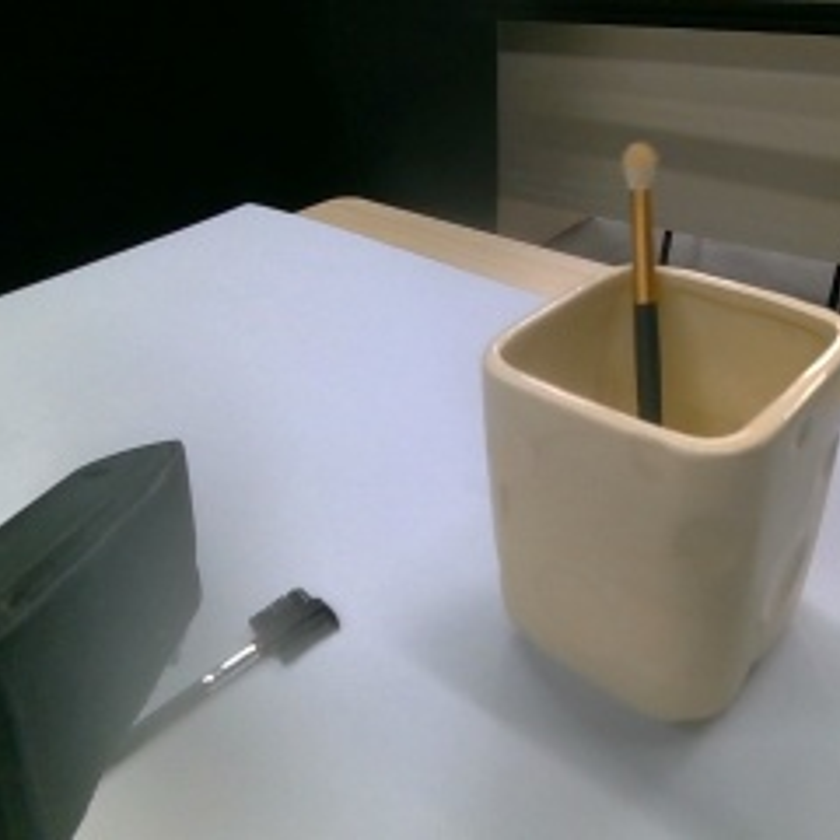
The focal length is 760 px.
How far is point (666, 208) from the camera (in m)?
1.606
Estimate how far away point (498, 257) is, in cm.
58.4
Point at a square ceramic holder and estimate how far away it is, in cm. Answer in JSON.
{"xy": [659, 509], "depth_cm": 18.1}
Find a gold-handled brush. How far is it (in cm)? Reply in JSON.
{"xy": [645, 278], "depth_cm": 24.0}
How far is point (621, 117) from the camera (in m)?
1.564
